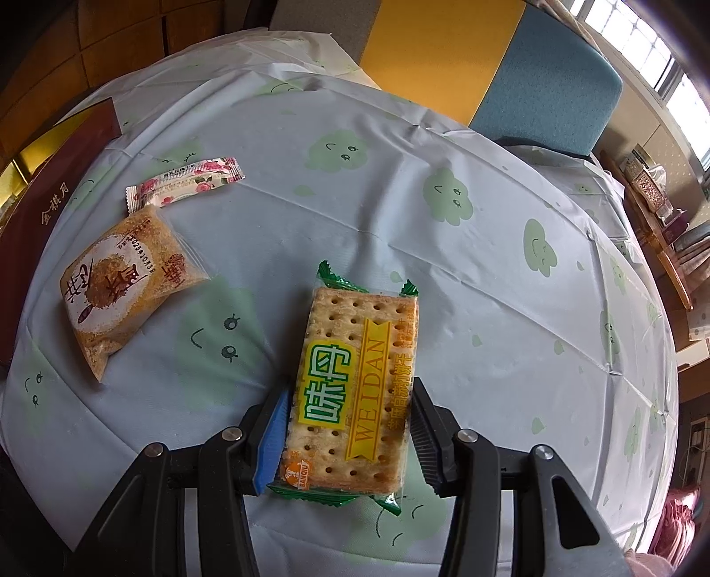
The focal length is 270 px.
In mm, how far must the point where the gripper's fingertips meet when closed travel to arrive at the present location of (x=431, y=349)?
45

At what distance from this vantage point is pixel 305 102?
0.206 meters

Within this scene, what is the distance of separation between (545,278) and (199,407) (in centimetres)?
24.9

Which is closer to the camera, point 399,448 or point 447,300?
point 399,448

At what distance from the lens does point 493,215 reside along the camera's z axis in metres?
0.192

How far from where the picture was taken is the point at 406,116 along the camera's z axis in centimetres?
22.9

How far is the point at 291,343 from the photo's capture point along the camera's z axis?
0.125 metres

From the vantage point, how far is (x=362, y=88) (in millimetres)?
242

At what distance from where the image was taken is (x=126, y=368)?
0.100m

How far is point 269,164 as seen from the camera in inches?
6.55

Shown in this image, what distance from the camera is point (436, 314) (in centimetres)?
14.6

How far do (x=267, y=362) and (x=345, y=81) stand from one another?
0.330 metres

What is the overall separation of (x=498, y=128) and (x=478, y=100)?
97mm

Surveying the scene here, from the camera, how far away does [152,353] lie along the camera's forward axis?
0.350ft

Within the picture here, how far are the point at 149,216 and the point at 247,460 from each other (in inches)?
5.29

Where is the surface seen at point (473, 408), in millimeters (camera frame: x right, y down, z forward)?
(66, 52, 128)

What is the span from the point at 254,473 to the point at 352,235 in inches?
5.17

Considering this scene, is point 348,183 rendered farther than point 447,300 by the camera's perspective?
Yes

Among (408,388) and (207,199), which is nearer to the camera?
(408,388)

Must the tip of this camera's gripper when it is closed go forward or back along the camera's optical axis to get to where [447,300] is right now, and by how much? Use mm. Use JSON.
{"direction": "forward", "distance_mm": 22}

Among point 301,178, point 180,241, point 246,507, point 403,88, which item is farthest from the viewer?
point 403,88

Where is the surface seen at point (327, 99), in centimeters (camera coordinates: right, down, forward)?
(-2.1, -20.9, 21.2)

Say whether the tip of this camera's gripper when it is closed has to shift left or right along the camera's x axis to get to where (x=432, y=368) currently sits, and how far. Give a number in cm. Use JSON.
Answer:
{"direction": "right", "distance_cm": 4.2}

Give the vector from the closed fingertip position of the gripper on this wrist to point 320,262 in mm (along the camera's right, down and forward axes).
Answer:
(-15, -60, 2)

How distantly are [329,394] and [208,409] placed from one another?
0.186 feet

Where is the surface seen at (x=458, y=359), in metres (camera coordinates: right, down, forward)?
(0.059, 0.027, 0.138)

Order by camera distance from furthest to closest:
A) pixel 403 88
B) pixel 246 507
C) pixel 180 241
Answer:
pixel 403 88 → pixel 180 241 → pixel 246 507
